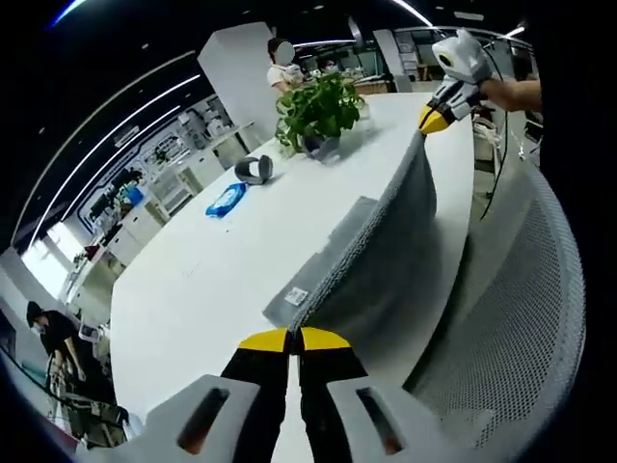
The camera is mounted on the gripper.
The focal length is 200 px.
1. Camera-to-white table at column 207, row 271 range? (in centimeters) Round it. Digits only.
51
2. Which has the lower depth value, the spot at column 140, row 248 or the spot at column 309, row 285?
spot at column 309, row 285
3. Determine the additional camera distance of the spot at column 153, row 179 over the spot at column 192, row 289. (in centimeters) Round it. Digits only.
172
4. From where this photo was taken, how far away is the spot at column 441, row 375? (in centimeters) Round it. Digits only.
17
